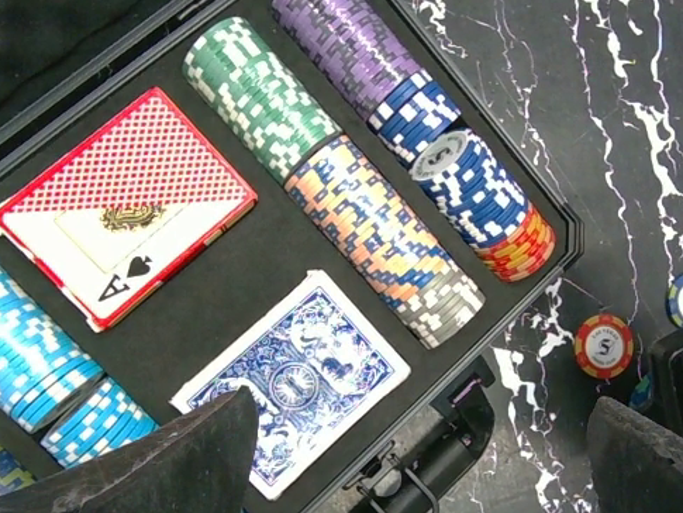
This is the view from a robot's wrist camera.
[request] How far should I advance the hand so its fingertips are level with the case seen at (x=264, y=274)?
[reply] 12.2cm.
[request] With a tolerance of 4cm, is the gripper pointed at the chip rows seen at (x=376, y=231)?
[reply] No.
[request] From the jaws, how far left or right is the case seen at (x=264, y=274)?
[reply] Left by 7.3cm.
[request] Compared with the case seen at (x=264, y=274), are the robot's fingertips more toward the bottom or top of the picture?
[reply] Bottom.
